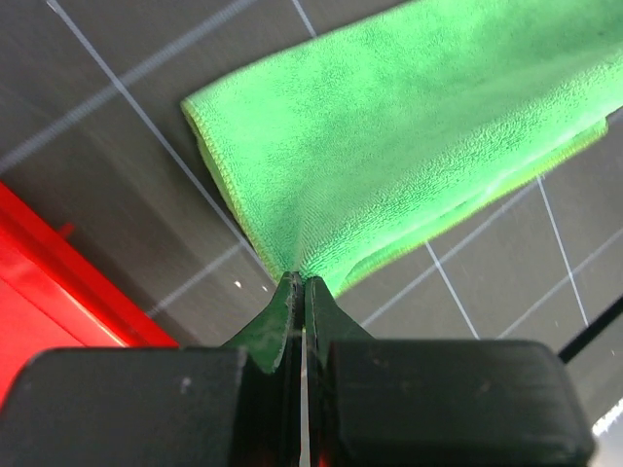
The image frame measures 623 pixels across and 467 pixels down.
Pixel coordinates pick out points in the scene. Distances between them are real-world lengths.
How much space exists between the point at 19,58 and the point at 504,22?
0.870 feet

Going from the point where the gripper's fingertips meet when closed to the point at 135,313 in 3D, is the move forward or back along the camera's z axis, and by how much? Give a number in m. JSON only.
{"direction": "forward", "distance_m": 0.054}

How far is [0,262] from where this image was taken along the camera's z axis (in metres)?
0.130

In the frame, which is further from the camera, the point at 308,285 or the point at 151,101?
the point at 151,101

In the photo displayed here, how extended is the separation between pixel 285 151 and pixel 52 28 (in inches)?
4.88

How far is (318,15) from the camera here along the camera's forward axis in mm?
216

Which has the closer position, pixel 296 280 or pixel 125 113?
pixel 296 280

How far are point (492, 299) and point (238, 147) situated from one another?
9.76 inches

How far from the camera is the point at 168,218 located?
8.63 inches

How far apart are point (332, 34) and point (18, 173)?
18.2cm

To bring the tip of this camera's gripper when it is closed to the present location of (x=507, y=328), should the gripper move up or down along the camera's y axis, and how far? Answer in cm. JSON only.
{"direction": "down", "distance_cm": 6.5}

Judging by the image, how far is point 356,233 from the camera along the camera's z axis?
151 mm

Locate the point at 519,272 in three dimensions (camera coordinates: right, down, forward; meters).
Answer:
(0.177, 0.032, 0.326)

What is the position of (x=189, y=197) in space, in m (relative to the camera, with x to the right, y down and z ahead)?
(-0.071, -0.022, 0.220)

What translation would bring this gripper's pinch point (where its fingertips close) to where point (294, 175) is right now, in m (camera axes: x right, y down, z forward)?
(-0.006, -0.049, 0.047)

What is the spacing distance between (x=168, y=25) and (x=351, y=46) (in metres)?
0.099

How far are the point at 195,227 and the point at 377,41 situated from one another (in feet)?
0.498

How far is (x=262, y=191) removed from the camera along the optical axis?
7.71 inches

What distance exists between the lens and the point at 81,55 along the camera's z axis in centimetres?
18.5

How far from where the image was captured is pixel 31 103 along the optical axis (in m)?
0.184

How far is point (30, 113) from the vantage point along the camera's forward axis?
185mm

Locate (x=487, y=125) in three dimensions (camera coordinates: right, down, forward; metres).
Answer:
(0.078, -0.049, 0.170)

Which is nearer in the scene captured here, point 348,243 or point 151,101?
point 348,243

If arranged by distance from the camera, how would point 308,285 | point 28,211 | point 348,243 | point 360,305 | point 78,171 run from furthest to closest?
point 360,305 > point 78,171 > point 28,211 > point 348,243 > point 308,285

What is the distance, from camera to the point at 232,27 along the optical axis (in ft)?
0.669

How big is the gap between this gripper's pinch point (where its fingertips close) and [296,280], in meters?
0.016

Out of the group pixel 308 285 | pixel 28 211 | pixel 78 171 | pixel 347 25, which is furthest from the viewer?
pixel 347 25
